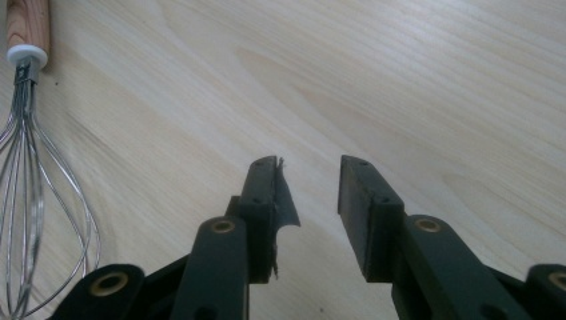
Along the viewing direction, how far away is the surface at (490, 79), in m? Somewhere near 0.177 metres.
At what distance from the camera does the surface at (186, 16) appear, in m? Its depth is about 0.206 metres.
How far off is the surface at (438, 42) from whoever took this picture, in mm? I'd estimate 189 millimetres.
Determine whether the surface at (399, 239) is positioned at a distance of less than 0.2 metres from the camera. Yes
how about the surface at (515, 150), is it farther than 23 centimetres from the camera No
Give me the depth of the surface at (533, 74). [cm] It's 17.7 centimetres away.
